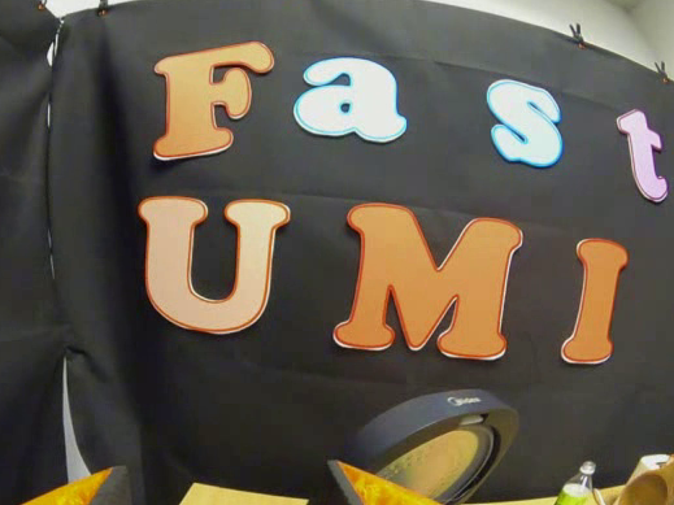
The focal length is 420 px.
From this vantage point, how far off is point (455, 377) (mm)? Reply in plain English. Point (455, 377) sits 803 millimetres from the camera.
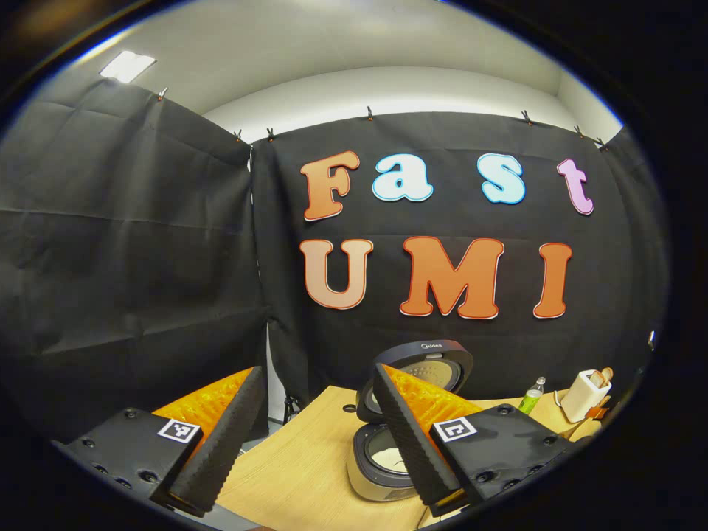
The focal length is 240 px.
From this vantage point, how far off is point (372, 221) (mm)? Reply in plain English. Point (372, 221) sits 878 millimetres from the camera.
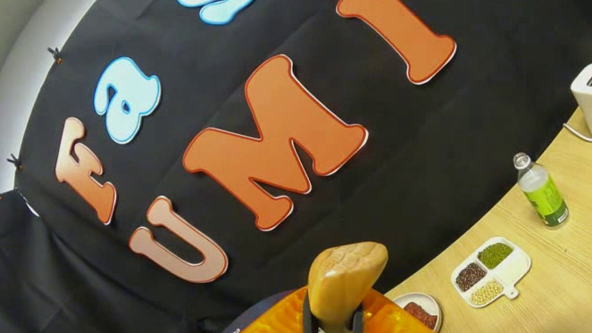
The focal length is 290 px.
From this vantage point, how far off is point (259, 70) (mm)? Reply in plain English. Point (259, 70) sits 595 millimetres from the camera.
